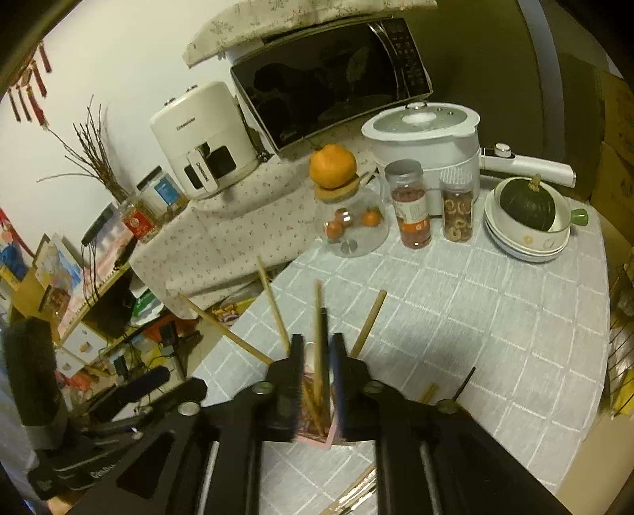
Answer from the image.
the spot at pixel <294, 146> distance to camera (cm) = 54.4
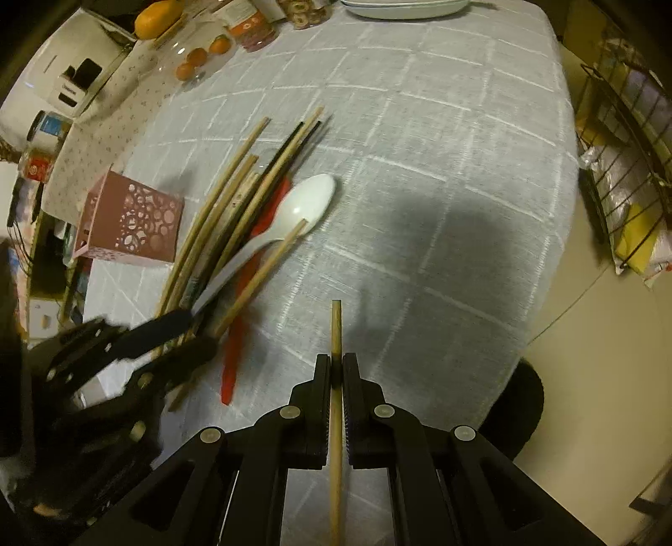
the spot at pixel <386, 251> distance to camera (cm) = 17.2
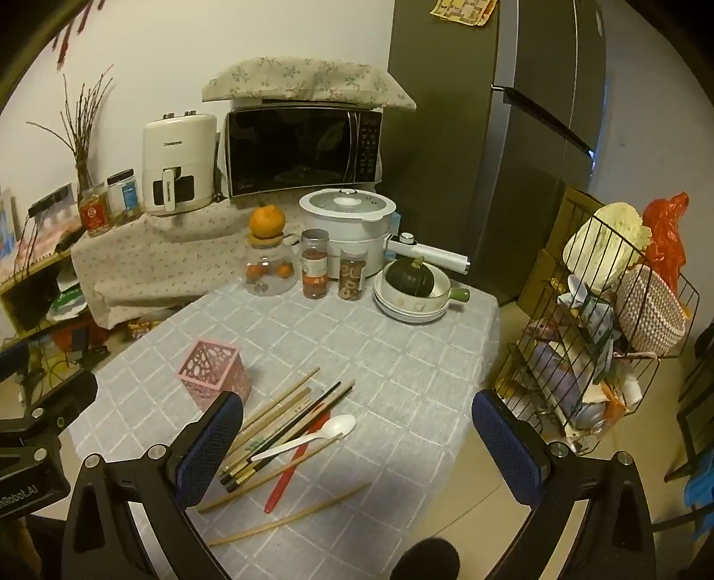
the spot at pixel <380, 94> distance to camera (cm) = 59.2
